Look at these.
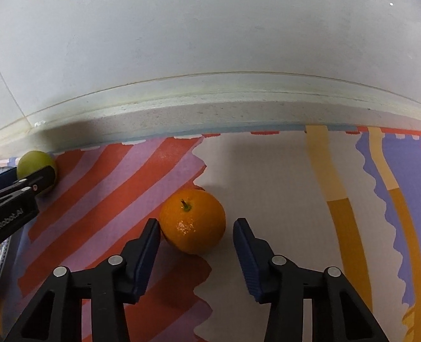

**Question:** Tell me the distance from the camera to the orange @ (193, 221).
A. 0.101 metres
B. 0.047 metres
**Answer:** A

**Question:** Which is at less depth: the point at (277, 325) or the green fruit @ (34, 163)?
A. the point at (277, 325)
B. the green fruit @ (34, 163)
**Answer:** A

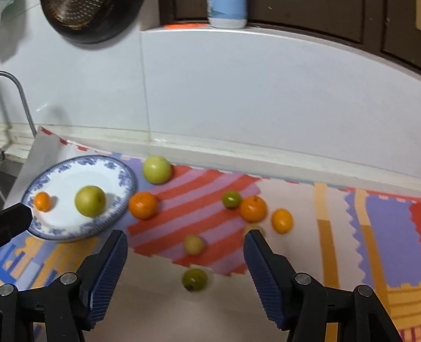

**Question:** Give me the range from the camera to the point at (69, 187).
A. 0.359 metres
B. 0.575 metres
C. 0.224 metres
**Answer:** A

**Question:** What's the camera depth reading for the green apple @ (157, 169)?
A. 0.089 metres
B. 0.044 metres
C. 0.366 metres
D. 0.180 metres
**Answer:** C

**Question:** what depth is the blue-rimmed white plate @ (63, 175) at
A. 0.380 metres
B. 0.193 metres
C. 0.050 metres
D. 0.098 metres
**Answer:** A

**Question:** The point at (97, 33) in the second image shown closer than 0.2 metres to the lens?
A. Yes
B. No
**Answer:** B

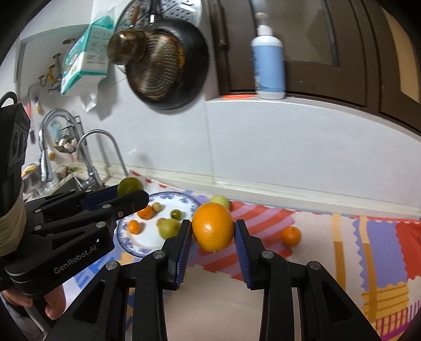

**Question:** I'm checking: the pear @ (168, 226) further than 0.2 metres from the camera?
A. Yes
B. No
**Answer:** A

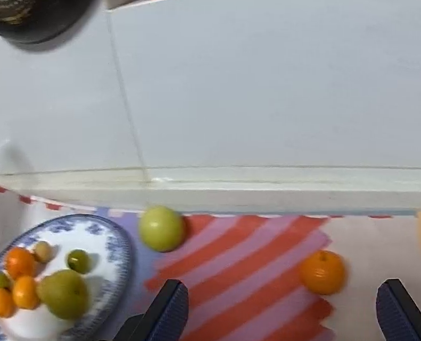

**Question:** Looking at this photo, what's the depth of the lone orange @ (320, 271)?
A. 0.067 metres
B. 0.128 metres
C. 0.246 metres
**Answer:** C

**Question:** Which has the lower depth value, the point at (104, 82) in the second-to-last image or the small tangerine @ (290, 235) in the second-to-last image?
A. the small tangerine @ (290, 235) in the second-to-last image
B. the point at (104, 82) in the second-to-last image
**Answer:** A

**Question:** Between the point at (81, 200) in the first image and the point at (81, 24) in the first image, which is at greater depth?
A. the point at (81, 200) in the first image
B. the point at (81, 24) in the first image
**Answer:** A

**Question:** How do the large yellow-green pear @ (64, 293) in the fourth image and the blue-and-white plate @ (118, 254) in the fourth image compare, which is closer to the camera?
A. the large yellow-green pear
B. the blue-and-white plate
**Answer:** A

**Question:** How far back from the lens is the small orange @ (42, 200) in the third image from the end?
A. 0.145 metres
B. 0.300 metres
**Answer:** B

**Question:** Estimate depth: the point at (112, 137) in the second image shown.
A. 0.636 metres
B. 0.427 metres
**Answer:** B

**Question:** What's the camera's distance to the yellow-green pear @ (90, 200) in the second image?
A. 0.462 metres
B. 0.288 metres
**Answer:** B

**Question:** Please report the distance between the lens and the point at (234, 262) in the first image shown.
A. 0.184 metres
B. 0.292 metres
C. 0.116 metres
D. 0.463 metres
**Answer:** C

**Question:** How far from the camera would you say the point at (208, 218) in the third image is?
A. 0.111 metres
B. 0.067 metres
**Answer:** A

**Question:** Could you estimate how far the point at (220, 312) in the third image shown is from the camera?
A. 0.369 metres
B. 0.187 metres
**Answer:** B

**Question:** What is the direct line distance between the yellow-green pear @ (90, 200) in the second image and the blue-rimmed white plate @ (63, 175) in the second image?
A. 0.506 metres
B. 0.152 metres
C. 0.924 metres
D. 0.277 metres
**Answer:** B

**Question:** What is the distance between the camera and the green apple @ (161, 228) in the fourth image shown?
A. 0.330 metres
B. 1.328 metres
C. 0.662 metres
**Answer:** A

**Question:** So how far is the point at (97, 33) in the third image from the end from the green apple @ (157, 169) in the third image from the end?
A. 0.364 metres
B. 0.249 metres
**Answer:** B

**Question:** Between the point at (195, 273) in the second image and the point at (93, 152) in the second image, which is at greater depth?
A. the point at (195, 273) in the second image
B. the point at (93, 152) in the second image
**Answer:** B

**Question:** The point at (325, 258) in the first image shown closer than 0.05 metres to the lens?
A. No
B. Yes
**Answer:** A

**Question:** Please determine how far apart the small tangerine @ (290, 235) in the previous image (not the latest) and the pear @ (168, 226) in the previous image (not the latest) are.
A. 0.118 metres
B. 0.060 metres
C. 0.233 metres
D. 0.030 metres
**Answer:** C

